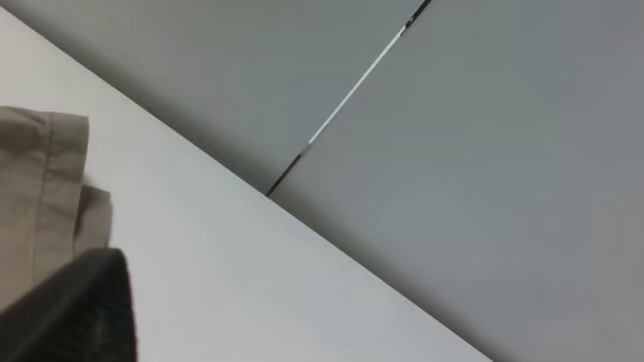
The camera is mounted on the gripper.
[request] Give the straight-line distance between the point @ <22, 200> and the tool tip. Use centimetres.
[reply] Around 42.3 centimeters, I'd say.
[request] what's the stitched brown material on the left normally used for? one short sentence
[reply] It looks like fabric, which is normally used for making things like clothes, bags or covers.
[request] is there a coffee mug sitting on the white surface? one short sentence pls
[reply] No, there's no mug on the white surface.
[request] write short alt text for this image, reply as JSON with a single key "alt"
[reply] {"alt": "Tilted view of a plain white surface against grey panels, with brown fabric at the left edge and a blurry dark shape in the lower left corner"}
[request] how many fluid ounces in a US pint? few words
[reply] 16 US fluid ounces
